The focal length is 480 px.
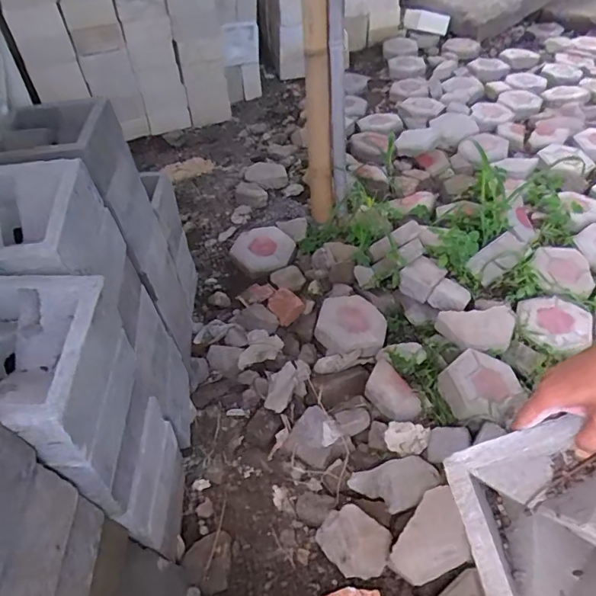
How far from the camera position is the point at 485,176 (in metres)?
1.720

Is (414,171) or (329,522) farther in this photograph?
(414,171)

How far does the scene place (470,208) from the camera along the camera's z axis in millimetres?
1686

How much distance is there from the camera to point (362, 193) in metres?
1.931

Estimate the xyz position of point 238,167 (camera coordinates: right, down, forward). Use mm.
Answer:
(-241, -533, 1977)

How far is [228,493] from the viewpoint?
1.097 metres

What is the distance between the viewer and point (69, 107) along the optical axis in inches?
34.89

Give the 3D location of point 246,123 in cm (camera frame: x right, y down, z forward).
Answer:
(-25.1, -85.0, 236.5)

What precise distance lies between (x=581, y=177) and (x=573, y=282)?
0.619 metres

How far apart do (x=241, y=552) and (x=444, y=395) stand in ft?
1.980

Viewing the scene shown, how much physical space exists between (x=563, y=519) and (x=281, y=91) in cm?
265.5

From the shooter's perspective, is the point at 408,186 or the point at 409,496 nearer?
the point at 409,496

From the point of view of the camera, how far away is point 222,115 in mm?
2388

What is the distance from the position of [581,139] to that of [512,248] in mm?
908

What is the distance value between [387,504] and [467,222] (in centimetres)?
99.6

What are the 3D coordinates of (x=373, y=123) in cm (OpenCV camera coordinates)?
(36.2, -83.2, 231.5)

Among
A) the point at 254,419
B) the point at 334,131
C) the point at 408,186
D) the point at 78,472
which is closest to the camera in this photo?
the point at 78,472

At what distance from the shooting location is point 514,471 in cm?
48.8

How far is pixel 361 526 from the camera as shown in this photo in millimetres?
977

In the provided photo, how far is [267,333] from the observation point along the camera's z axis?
4.553 feet

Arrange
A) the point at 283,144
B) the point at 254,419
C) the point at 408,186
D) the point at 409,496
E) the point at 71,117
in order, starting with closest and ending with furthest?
the point at 71,117 < the point at 409,496 < the point at 254,419 < the point at 408,186 < the point at 283,144

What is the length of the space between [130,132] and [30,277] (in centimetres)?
165.9
